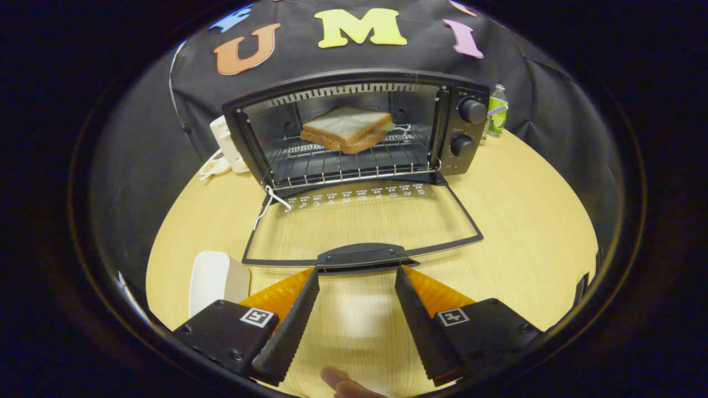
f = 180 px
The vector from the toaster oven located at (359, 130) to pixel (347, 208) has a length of five inches.
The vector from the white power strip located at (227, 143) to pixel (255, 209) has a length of six inches.
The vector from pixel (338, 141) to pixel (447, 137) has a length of five inches.
